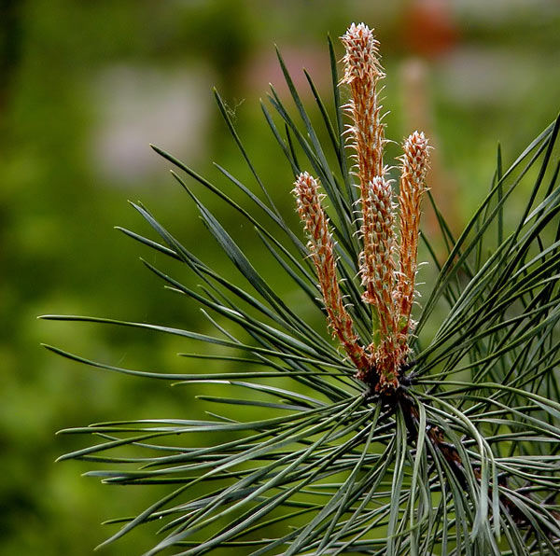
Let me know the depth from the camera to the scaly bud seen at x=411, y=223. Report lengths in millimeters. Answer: Roughly 330 mm.
